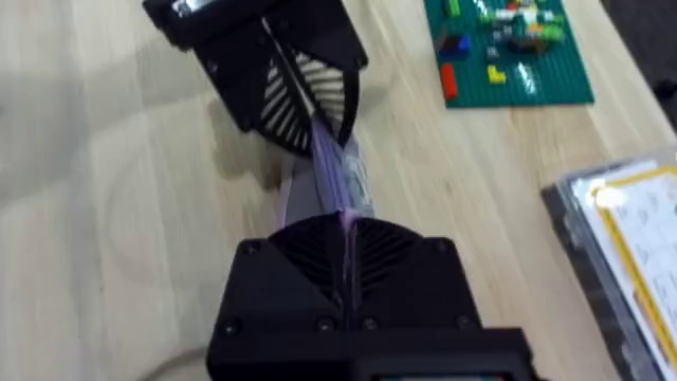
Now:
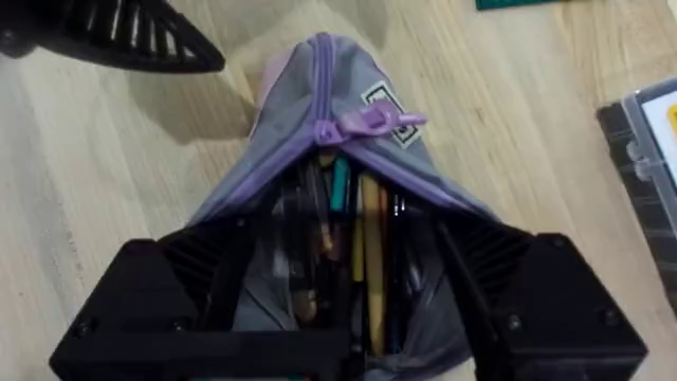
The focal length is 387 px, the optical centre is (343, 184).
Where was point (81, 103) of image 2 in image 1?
[129, 152]
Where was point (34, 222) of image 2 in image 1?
[71, 246]
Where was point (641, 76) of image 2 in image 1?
[572, 167]
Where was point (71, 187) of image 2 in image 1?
[108, 219]
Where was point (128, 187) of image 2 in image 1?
[157, 222]
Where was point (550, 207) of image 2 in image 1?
[506, 265]
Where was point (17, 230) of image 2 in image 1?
[55, 251]
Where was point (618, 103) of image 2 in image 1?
[554, 184]
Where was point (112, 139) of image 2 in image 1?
[150, 182]
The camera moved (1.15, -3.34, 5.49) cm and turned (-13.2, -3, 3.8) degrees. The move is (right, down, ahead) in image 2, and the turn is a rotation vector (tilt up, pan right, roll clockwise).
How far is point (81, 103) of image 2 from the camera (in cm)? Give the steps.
Same point in image 1: (129, 152)
Lens distortion: small
With the camera's turn undone = (129, 152) rotated by (13.2, 3, -3.8) degrees = (142, 75)
Parallax in x = 142 - 81 = 61 px
Pixels from centre = 142 - 343 = -201 px
Depth = (focal length * move right - pixels from centre * move ahead) / parallax = (387 * 1.15 - (-201) * 5.49) / 61 = (445.05 - (-1103.49)) / 61 = 1548.54 / 61 = 25.4 cm
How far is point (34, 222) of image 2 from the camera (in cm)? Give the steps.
Same point in image 1: (71, 246)
Lens distortion: small
With the camera's turn undone = (71, 246) rotated by (13.2, 3, -3.8) degrees = (105, 172)
Parallax in x = 105 - 34 = 71 px
Pixels from centre = 105 - 343 = -238 px
Depth = (focal length * move right - pixels from centre * move ahead) / parallax = (387 * 1.15 - (-238) * 5.49) / 71 = (445.05 - (-1306.62)) / 71 = 1751.67 / 71 = 24.7 cm
